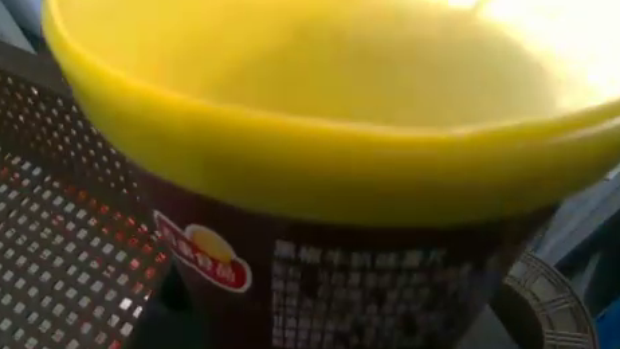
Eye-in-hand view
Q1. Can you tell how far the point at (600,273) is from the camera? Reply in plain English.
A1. Close to 57.6 cm.

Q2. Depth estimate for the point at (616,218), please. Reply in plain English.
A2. That's 57.8 cm.

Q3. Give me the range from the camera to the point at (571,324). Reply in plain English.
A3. Depth: 18.2 cm.

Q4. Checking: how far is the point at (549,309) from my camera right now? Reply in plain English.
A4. That's 18.6 cm.

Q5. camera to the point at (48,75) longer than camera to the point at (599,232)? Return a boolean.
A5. False

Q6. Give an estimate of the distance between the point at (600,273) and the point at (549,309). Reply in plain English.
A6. I get 47.1 cm.

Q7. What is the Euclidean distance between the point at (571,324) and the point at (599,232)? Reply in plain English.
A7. That's roughly 49.7 cm.

